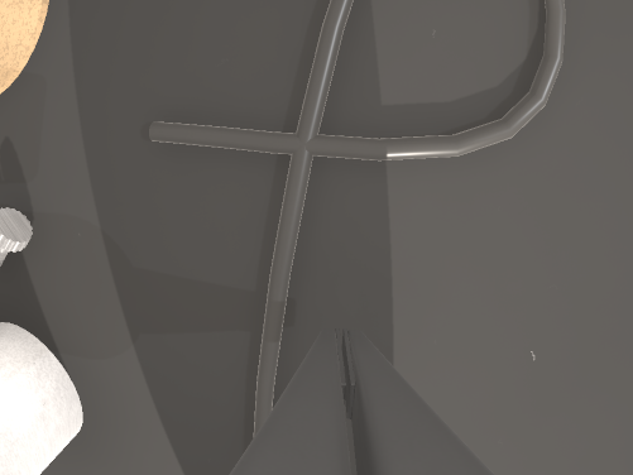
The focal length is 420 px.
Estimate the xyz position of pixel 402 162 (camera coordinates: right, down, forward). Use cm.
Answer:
(2.7, -2.3, 12.9)

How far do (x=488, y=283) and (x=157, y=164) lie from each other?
122mm

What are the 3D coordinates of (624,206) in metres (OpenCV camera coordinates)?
(0.110, -0.009, 0.122)

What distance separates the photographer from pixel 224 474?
0.175m

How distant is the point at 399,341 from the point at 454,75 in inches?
3.61

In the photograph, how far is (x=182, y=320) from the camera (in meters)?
0.154

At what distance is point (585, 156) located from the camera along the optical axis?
0.120 meters

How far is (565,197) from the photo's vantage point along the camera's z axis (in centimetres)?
12.4

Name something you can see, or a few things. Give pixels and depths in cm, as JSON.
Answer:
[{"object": "bolt", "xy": [8, 236], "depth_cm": 13.8}]

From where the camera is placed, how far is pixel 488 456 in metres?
0.155

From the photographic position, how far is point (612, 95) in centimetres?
11.3

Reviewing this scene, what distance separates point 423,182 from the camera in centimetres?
12.9

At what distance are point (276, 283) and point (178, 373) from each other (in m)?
0.064

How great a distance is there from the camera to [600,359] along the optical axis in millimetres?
138

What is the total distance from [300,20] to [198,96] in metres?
0.042
